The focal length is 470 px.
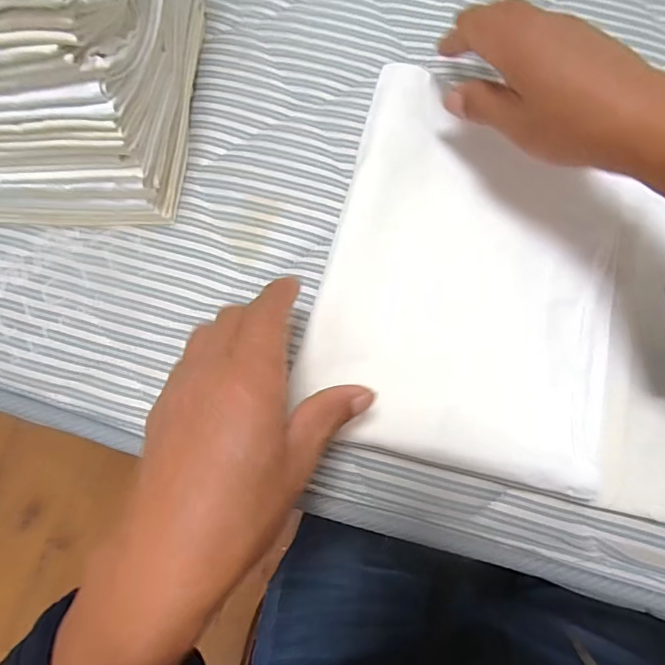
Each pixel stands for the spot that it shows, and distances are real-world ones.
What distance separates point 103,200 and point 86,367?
0.364ft

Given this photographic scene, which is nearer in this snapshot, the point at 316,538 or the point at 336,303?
the point at 336,303

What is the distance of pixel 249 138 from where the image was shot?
0.353 metres

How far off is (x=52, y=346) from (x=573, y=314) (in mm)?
346

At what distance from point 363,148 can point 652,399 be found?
25.3 centimetres

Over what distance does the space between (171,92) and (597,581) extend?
0.420 m

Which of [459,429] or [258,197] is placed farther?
[258,197]

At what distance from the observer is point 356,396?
248mm

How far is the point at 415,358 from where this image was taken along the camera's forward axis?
30.4 centimetres

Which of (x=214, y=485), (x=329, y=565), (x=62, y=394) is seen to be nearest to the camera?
(x=214, y=485)

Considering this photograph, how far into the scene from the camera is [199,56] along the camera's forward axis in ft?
1.191

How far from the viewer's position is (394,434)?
0.943 feet

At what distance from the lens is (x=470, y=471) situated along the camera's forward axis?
0.930 ft

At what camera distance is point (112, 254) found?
32.4cm

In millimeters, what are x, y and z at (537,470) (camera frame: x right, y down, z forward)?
(121, 81, 276)

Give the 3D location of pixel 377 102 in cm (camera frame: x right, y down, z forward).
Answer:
(3.2, -16.5, 33.5)

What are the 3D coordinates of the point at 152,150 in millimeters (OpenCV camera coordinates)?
(-114, -115, 295)

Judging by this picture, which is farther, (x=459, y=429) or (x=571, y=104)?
(x=459, y=429)

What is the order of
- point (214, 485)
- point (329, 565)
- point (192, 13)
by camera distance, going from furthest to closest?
point (329, 565) > point (192, 13) > point (214, 485)

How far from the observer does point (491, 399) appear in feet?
0.967

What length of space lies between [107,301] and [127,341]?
3.0 centimetres

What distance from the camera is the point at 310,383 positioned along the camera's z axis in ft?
0.953
